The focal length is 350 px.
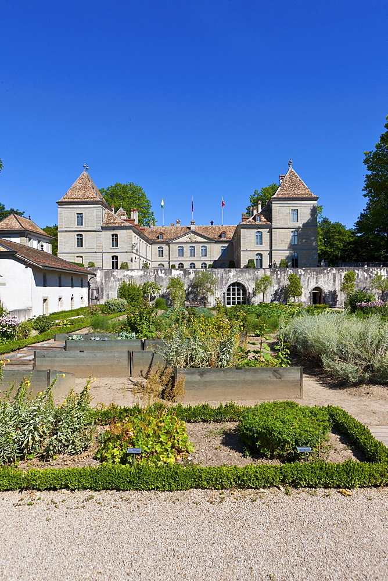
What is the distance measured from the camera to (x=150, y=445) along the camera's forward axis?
14.3 ft

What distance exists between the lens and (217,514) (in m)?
3.47

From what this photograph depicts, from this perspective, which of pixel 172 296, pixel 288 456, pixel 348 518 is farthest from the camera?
pixel 172 296

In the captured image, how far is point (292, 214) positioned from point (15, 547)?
3877 cm

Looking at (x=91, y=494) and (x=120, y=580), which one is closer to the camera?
(x=120, y=580)

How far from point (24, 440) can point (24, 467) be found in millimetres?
318

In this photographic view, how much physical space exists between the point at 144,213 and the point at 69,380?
47.1 metres

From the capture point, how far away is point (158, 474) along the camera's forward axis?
3.95 m

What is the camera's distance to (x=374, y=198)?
33.9 metres

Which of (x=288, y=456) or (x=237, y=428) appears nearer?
(x=288, y=456)

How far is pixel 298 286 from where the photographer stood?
2688 centimetres

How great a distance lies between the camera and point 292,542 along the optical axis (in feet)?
10.1

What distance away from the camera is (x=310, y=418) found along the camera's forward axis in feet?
16.0

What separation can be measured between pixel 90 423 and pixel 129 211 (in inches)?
1844

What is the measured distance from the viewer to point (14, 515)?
3504 mm

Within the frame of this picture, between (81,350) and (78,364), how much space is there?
338mm

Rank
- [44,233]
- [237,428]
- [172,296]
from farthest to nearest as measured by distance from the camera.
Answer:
1. [44,233]
2. [172,296]
3. [237,428]

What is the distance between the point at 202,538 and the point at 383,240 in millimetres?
41108

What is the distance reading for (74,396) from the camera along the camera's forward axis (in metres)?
4.91

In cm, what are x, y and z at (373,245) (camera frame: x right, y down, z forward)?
(2048, -515, 3950)

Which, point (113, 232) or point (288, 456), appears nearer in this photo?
point (288, 456)

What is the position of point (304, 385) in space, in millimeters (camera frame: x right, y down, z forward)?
(2489, 2136, 7773)

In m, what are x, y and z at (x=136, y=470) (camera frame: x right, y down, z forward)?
(-0.66, 2.07, 3.98)
